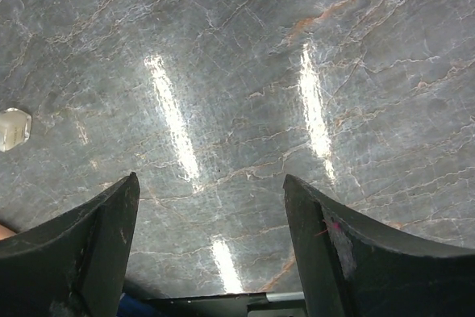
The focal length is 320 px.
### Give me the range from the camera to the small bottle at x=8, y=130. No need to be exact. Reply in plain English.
It's 0.30 meters away.

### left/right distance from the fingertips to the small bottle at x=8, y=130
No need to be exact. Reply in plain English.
Should be 0.19 meters left.

